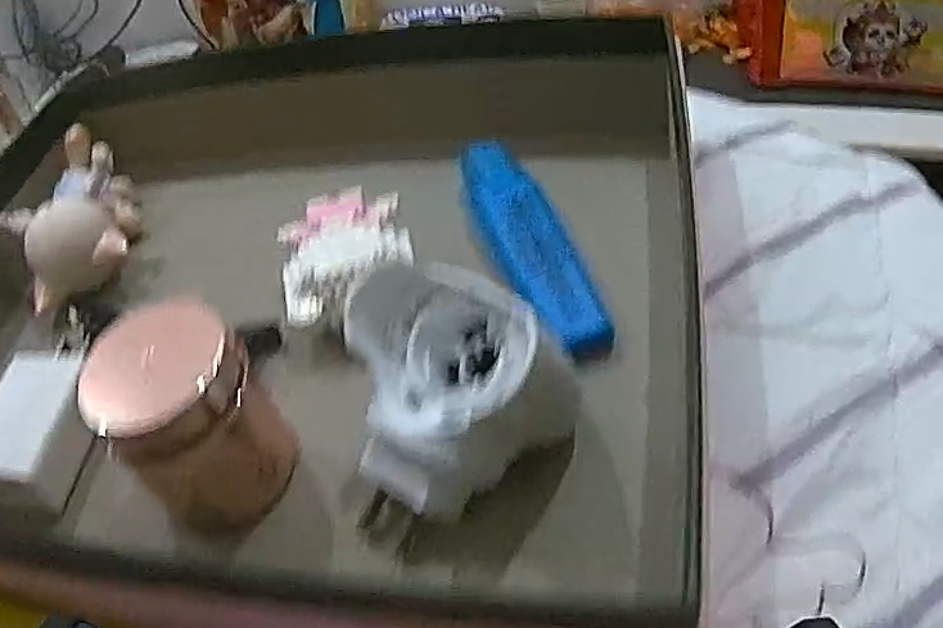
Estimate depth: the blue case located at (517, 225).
Approximately 264mm.
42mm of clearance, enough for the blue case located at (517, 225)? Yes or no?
Yes
